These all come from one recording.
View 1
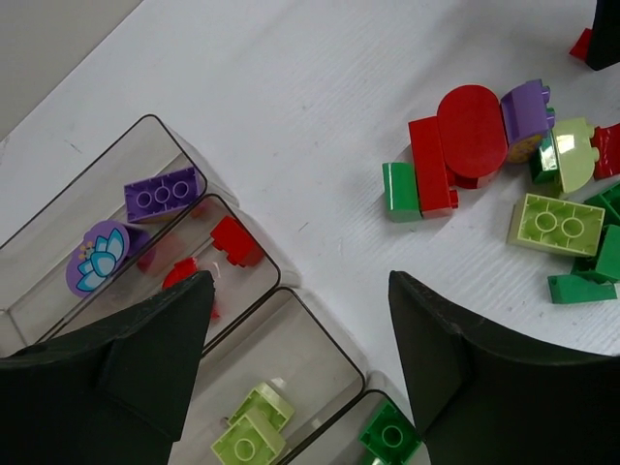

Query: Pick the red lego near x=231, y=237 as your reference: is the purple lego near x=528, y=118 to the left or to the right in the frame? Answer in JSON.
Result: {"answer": "right"}
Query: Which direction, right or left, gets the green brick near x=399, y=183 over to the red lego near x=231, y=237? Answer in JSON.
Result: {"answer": "left"}
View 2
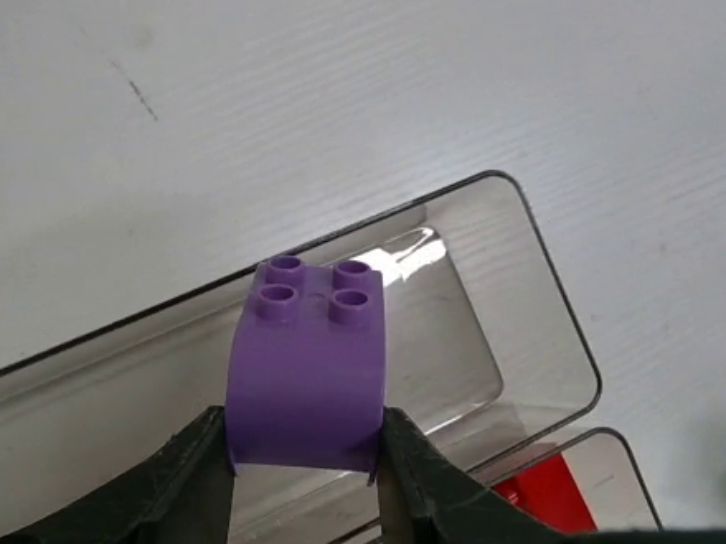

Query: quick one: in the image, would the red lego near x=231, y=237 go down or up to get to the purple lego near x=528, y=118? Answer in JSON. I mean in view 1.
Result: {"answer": "up"}
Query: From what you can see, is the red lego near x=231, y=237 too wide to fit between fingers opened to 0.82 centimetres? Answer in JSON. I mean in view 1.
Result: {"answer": true}
